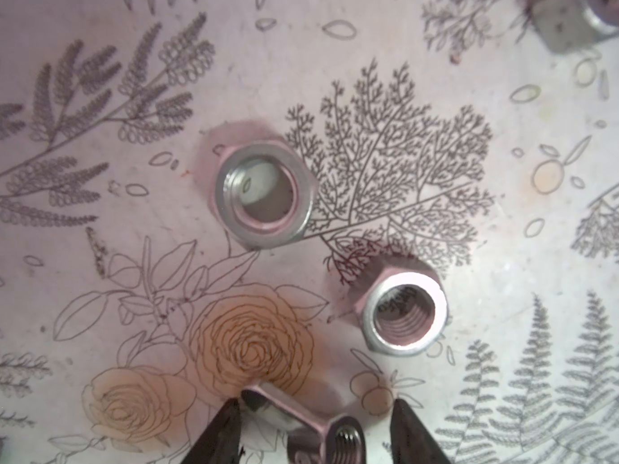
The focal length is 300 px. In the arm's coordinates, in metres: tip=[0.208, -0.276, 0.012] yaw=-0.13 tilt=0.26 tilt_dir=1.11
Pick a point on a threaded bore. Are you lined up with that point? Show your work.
Threaded bore: at (345, 456)
Spot straight below the gripper: (321, 410)
Offset right in the image ≈ 0.007 m
Offset up in the image ≈ -0.006 m
Image right, in the arm's axes = (cos(yaw), sin(yaw)) = (cos(-0.13), sin(-0.13)) = (0.992, -0.130)
Image up, in the arm's axes = (-sin(yaw), cos(yaw)) = (0.130, 0.992)
Move = offset right * image right + offset up * image up = 0.007 * (0.992, -0.130) + (-0.006) * (0.130, 0.992) = (0.006, -0.007) m
Target = tip + move = (0.208, -0.276) + (0.006, -0.007) = (0.214, -0.283) m
Distance to move = sqrt(0.006^2 + (-0.007)^2) = 0.009 m
Lined up (within 0.02 m)? 0.009 < 0.02, so yes
